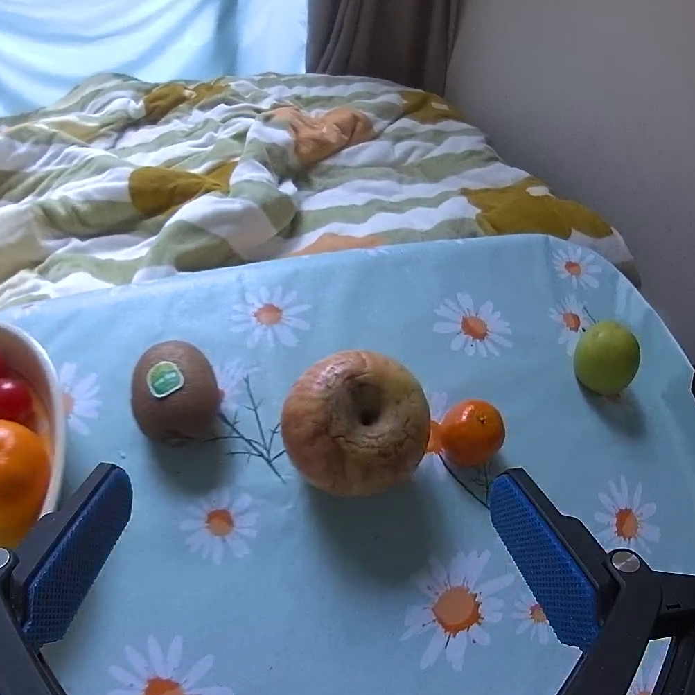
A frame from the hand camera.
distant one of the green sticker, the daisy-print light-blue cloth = The green sticker.
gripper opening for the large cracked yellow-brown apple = 6.9 centimetres.
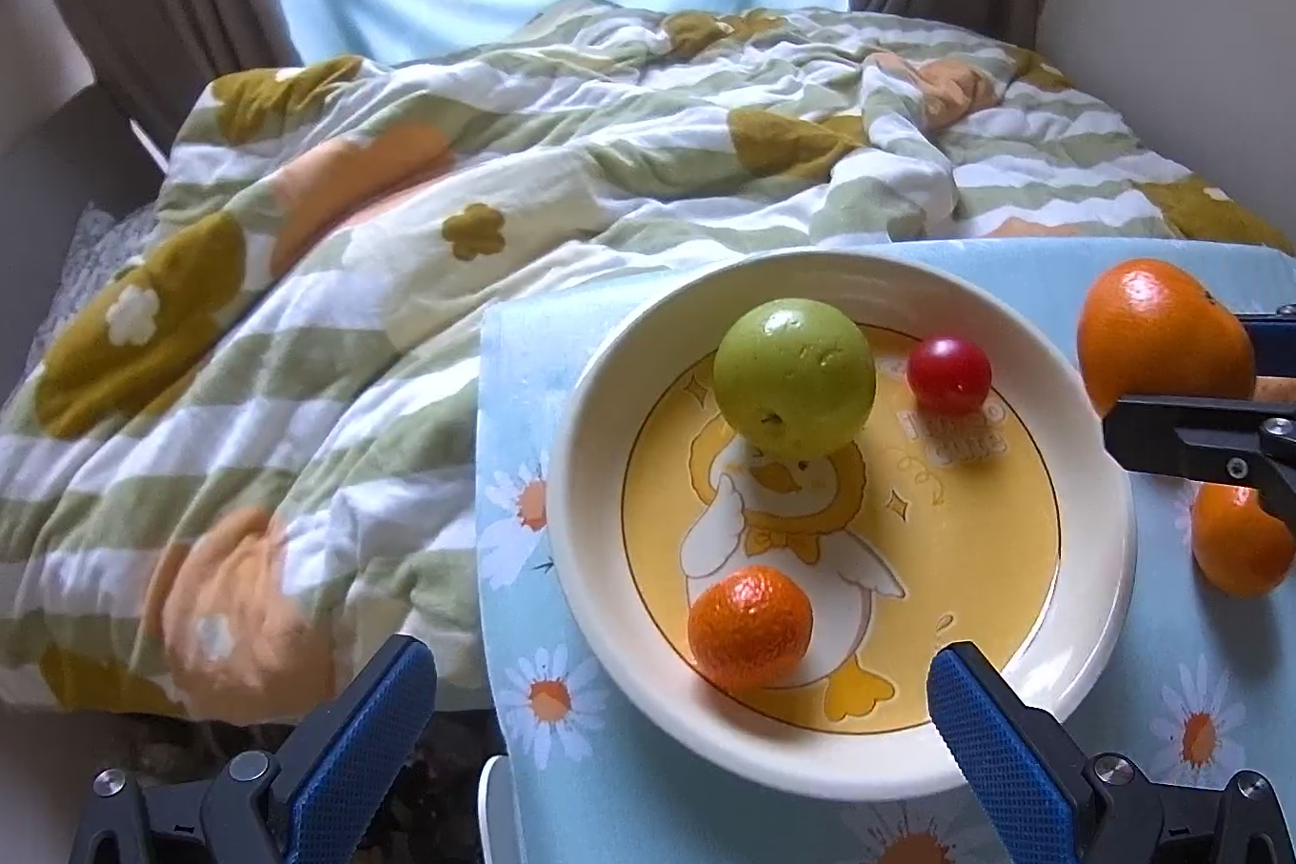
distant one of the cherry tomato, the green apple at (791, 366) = The cherry tomato.
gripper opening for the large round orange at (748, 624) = 3.6 centimetres.
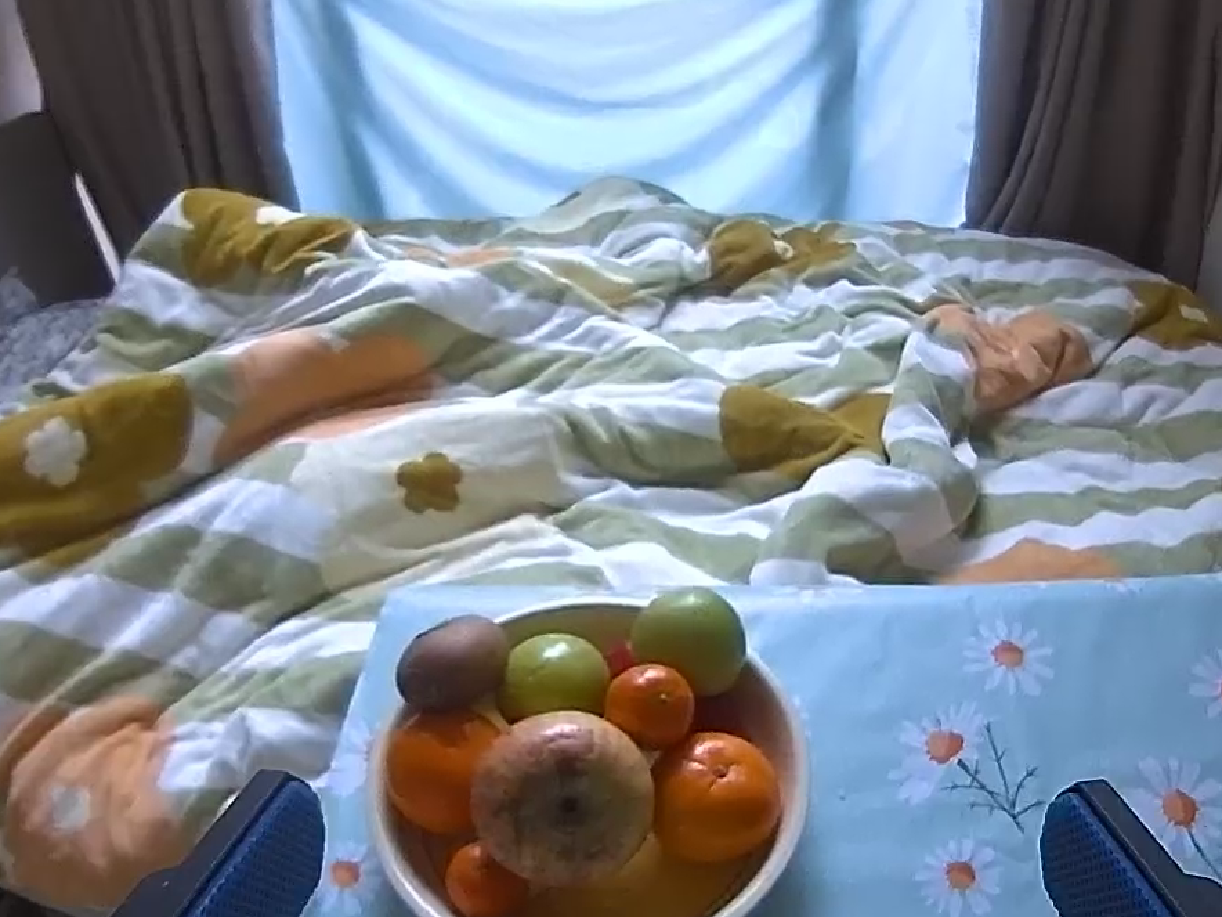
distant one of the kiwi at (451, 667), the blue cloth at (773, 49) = The blue cloth.
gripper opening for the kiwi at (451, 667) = 3.9 centimetres.
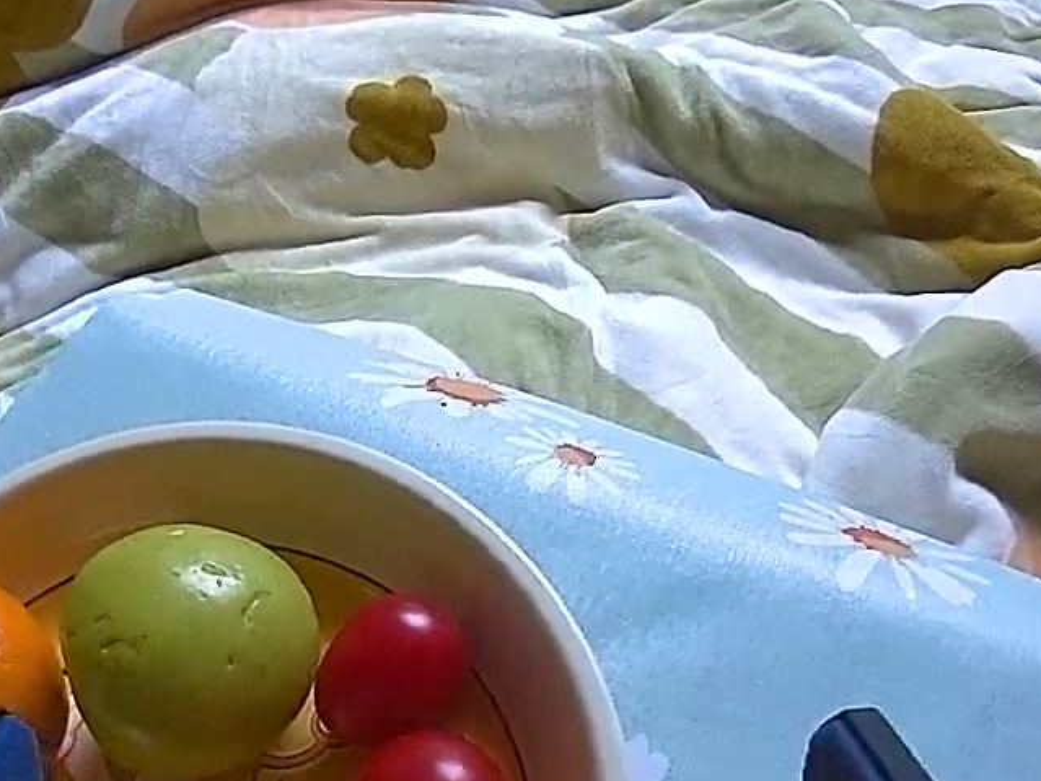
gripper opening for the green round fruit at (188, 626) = 5.3 centimetres.
